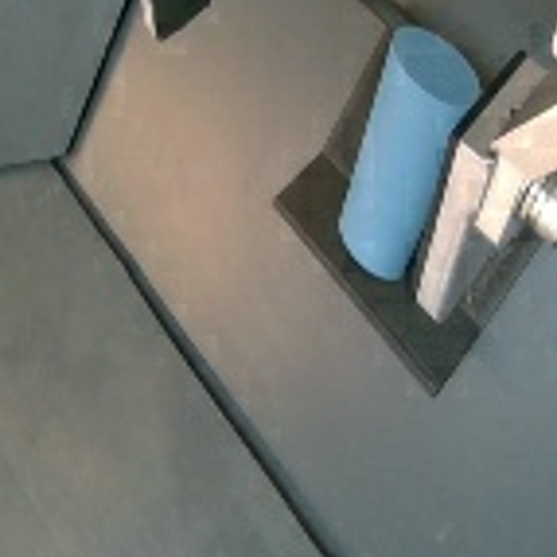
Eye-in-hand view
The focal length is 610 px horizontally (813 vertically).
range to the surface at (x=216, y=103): 402 mm
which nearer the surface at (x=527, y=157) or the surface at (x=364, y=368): the surface at (x=527, y=157)
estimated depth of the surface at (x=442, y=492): 356 mm
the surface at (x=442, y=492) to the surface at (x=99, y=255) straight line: 268 mm
